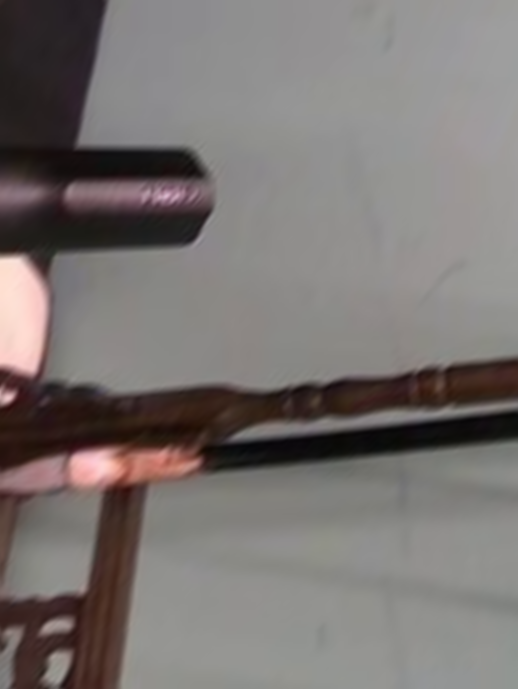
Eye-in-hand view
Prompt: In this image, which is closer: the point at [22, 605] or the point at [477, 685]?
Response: It looks like the point at [22, 605] is nearer.

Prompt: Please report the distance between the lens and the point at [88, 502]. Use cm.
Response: 44.9 centimetres.

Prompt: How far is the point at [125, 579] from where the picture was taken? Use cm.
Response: It's about 33.7 centimetres away.

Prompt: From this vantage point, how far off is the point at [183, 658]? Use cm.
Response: Close to 43.3 centimetres.

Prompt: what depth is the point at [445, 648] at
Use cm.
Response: Around 40.7 centimetres.

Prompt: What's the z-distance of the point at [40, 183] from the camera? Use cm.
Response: It's 16.6 centimetres away.

